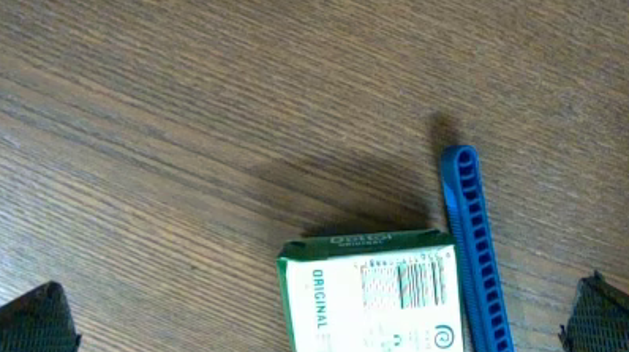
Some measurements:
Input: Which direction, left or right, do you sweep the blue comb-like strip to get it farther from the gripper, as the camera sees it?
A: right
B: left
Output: A: right
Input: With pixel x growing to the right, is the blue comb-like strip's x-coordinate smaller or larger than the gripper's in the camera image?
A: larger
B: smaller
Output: A: larger
